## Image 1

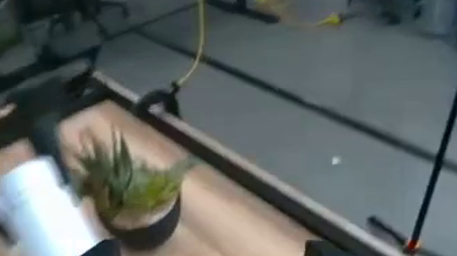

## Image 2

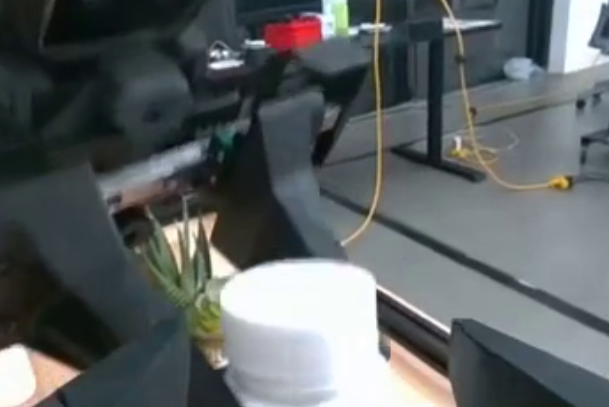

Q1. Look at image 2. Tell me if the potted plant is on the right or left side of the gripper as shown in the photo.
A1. Left

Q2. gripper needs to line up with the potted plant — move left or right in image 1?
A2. Left

